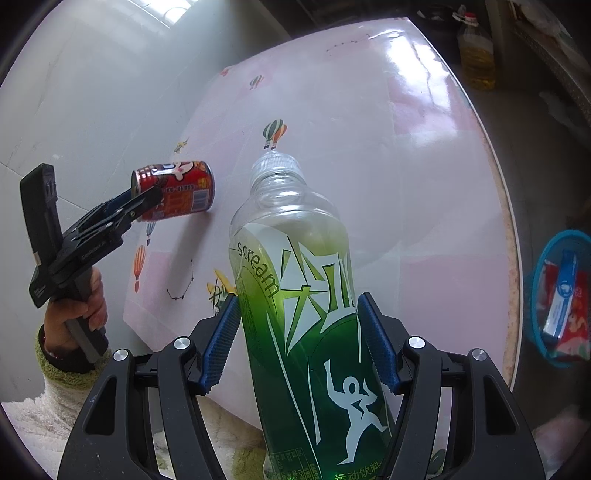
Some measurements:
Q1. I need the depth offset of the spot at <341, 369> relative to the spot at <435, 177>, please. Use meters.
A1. -0.053

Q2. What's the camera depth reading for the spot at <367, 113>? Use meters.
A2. 0.185

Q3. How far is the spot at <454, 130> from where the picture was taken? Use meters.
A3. 0.134

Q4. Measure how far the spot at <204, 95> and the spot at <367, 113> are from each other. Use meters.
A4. 0.570

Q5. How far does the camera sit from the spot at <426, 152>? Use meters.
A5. 0.143

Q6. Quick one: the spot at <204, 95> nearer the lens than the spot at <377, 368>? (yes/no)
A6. No.

